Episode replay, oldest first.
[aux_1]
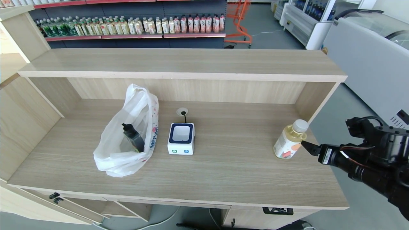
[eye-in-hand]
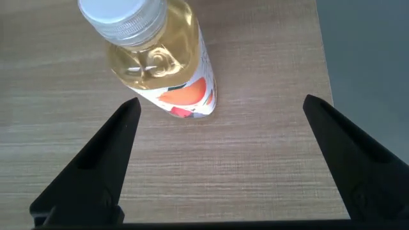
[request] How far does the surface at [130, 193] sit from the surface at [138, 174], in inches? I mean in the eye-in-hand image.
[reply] The distance is about 0.8 in.
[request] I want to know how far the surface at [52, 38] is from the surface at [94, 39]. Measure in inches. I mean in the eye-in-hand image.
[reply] Somewhere around 2.7 in.
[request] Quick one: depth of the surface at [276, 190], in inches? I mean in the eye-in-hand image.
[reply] It's roughly 8.3 in from the lens.
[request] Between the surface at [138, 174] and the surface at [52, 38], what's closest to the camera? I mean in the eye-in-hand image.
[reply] That would be the surface at [138, 174].
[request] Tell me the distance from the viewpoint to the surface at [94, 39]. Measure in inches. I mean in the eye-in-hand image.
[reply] The depth is 11.2 in.
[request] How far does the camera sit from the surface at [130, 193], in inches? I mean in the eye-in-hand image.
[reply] 8.8 in or so.
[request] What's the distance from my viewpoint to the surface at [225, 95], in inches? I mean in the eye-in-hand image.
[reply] I'd say 9.5 in.
